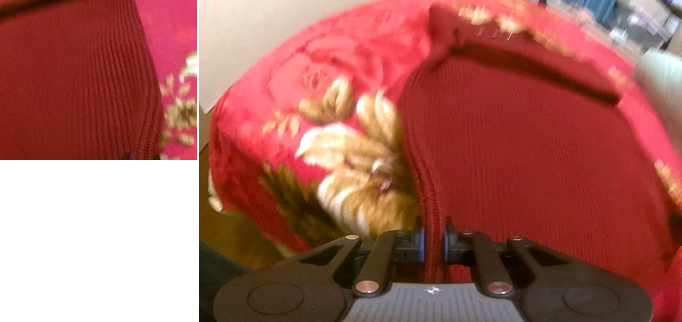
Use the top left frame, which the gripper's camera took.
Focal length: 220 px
So how far away from us is the point at x=9, y=155 in this picture? In inches, please.
7.4
is the point at x=174, y=14 more distant from the lens than the point at x=70, y=117
Yes.
Is the point at x=64, y=73 in excess of 5 inches from the lens?
Yes.
Does the point at x=35, y=62 fall at a range of less than 6 inches from the camera?
No.
If you measured straight from the point at x=35, y=62 to the point at x=174, y=14 with a ruler, what would you get? In inches, please.
7.5
